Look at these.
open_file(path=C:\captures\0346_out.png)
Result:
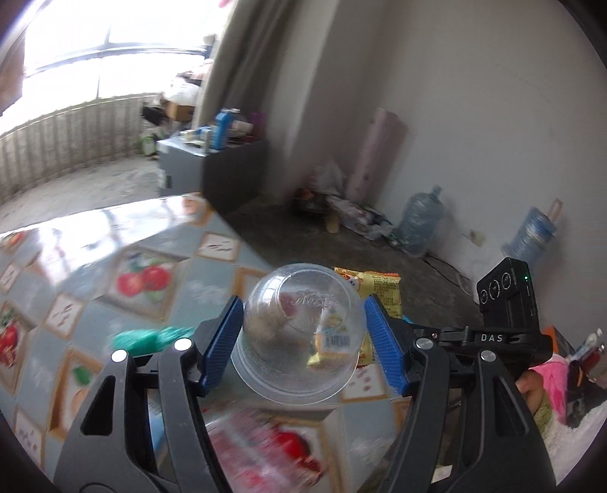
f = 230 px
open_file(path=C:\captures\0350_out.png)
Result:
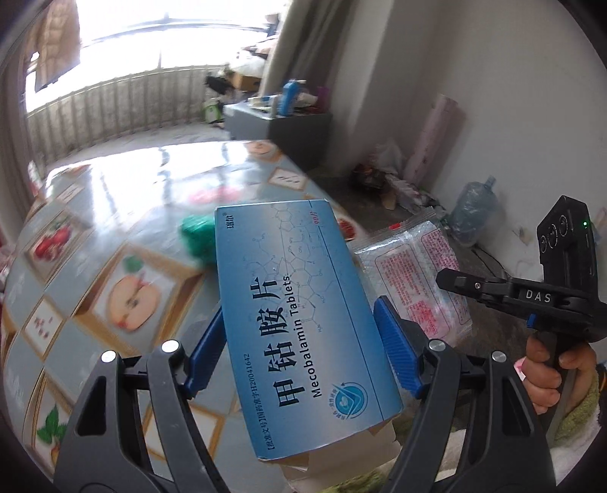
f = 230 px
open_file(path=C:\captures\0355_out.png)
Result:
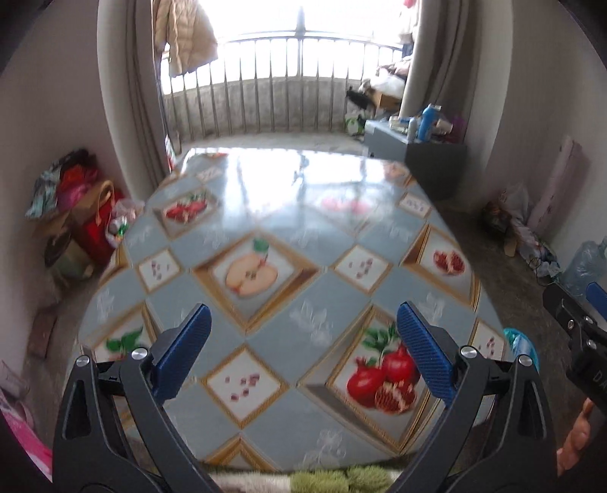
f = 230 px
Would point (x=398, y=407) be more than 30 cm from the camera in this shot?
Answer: No.
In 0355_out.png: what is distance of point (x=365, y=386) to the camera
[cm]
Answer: Roughly 19.0 cm from the viewpoint.
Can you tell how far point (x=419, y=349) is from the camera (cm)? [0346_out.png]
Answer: Estimated at 6.8 cm.
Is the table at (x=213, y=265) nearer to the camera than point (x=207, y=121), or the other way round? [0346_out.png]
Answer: The table at (x=213, y=265).
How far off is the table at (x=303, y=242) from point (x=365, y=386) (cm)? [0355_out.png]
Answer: Around 21.3 cm.
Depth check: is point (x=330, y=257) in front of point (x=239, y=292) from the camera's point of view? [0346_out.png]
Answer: No.
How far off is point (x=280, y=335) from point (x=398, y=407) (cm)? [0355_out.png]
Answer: It's about 14.4 cm.
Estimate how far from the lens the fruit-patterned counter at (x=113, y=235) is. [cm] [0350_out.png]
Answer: Roughly 24.3 cm.
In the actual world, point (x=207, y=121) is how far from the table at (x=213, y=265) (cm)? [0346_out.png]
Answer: Roughly 122.0 cm in a straight line.
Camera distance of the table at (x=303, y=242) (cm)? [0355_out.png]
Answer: The table at (x=303, y=242) sits about 33.8 cm away.
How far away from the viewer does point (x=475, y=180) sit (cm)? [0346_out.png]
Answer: It's 124.5 cm away.
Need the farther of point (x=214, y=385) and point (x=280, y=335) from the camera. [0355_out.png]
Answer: It's point (x=280, y=335).
